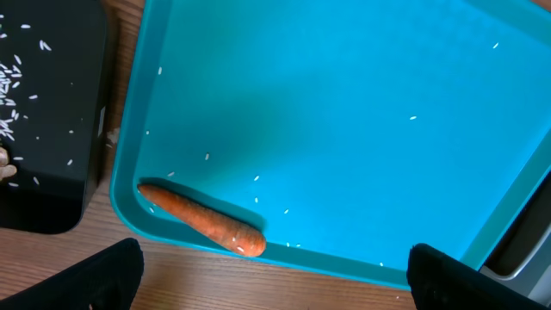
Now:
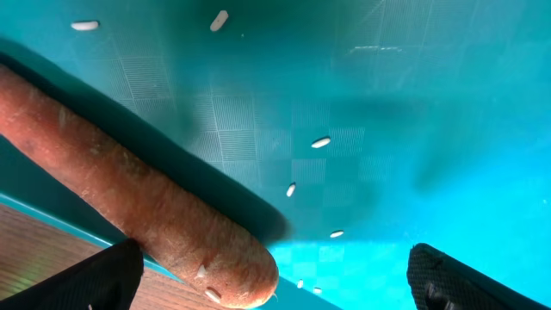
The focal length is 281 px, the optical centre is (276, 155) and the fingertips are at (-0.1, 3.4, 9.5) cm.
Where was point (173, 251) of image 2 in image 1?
[222, 234]
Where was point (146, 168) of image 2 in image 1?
[205, 207]
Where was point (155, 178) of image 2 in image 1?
[208, 210]
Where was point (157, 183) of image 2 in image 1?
[210, 212]
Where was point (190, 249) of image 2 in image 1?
[227, 232]
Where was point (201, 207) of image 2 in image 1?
[227, 218]
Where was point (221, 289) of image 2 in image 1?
[243, 245]
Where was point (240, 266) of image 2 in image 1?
[247, 235]
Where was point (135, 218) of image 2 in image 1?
[206, 224]
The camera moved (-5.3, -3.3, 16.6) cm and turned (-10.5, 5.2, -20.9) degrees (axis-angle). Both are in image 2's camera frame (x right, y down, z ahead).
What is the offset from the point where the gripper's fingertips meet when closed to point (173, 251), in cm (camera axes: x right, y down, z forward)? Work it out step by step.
In image 1: (222, 234)
Lens distortion: small
With the camera's turn undone = (222, 234) rotated by (10.5, -5.2, 20.9) degrees = (182, 154)
Parallax in y = 154 - 251 = -97 px
Pixels from centre = 154 - 155 = -1 px
Depth = (focal length · move down - pixels from centre · move ahead) / parallax = (281 · (-3.3) - (-1) · 16.6) / (-97) = (-927.3 - (-16.6)) / (-97) = -910.7 / (-97) = 9.4 cm
Right of the camera = (x - centre x) · depth / focal length = (173 - 276) · 9.4 / 281 = -3.4 cm
Down from the camera = (y - centre y) · depth / focal length = (251 - 155) · 9.4 / 281 = 3.2 cm
From the fingertips = (right, down, depth) - fingertips = (-3.4, 3.2, 9.4) - (-0.1, 3.4, 9.5) = (-3.3, -0.2, -0.1) cm
Would closing now pinch that exact spot? maybe
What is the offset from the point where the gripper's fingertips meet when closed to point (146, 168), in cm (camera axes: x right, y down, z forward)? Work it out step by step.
In image 1: (205, 207)
Lens distortion: small
With the camera's turn undone = (205, 207) rotated by (10.5, -5.2, 20.9) degrees = (173, 123)
Parallax in y = 123 - 168 = -45 px
Pixels from centre = 123 - 155 = -32 px
Depth = (focal length · move down - pixels from centre · move ahead) / parallax = (281 · (-3.3) - (-32) · 16.6) / (-45) = (-927.3 - (-531.2)) / (-45) = -396.1 / (-45) = 8.8 cm
Right of the camera = (x - centre x) · depth / focal length = (146 - 276) · 8.8 / 281 = -4.1 cm
Down from the camera = (y - centre y) · depth / focal length = (168 - 155) · 8.8 / 281 = 0.4 cm
From the fingertips = (right, down, depth) - fingertips = (-4.1, 0.4, 8.8) - (-0.1, 3.4, 9.5) = (-4.0, -3.0, -0.7) cm
Would closing now pinch that exact spot? no
